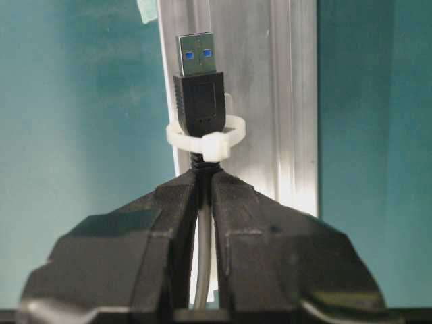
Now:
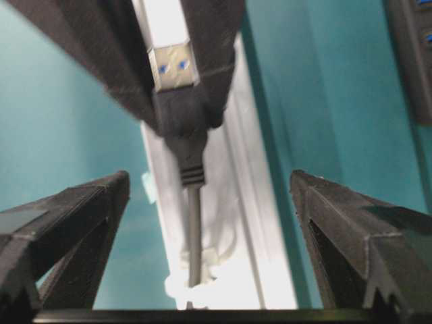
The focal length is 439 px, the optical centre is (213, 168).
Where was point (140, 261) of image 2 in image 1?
[128, 103]
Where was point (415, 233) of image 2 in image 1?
on the gripper
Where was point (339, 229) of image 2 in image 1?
on the gripper
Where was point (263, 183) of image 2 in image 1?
[307, 20]
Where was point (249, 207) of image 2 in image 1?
[283, 50]
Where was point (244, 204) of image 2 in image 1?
[277, 44]
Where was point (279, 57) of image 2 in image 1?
out of view
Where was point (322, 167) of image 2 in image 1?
[375, 10]
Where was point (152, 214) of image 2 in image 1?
[149, 44]
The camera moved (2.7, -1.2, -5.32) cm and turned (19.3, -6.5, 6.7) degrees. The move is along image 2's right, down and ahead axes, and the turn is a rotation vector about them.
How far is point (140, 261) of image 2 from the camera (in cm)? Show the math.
Same point in image 1: (128, 103)
Lens distortion: small
Without the rotation = (128, 103) rotated by (-19.3, 6.5, -6.7) degrees = (180, 260)
Parallax in x = 180 - 140 = 40 px
Pixels from centre = 180 - 213 = -33 px
Depth = (focal length * move right - pixels from centre * move ahead) / parallax = (439 * 2.7 - (-33) * (-5.32)) / 40 = (1185.3 - 175.56) / 40 = 1009.74 / 40 = 25.2 cm
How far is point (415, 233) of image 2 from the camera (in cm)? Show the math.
Same point in image 1: it moves with the camera, so can't triangulate
Depth by eye ≈ 8.6 cm
